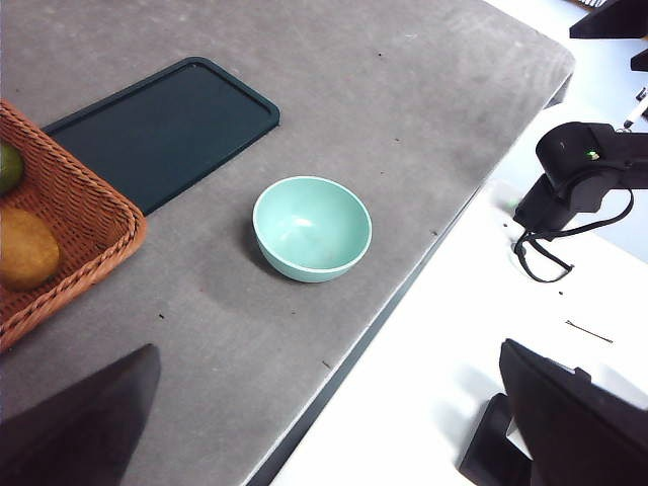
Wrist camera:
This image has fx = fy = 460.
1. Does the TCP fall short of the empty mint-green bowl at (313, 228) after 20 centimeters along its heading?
yes
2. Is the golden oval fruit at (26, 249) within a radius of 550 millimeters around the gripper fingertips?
yes
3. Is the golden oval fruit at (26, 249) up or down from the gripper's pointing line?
In the gripper's own frame, pointing straight at the golden oval fruit at (26, 249) requires the gripper to move down.
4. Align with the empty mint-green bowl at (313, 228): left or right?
Confirmed: left.
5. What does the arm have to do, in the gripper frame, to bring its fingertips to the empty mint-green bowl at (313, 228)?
Shift 2.2 centimeters left, 9.4 centimeters down and 38.6 centimeters forward.
